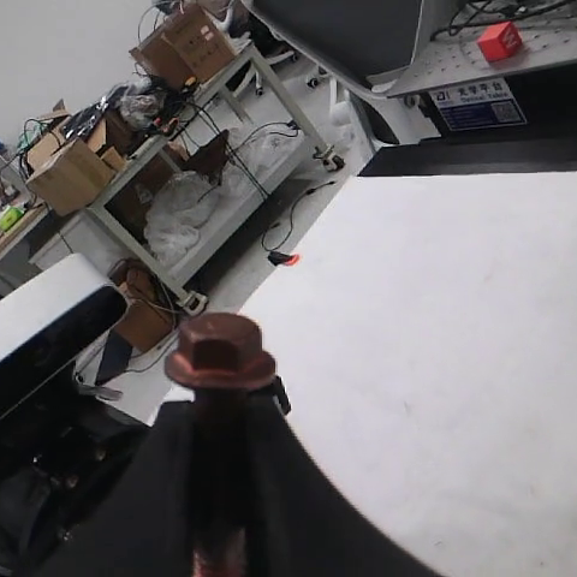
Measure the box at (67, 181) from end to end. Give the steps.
Physical size ~ 25.4 cm
Edges: (48, 202), (95, 154)
Size in pixels = sqrt((95 - 48)**2 + (202 - 154)**2) = 67 px
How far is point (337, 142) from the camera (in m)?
2.512
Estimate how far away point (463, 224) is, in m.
0.607
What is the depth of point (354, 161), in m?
2.309
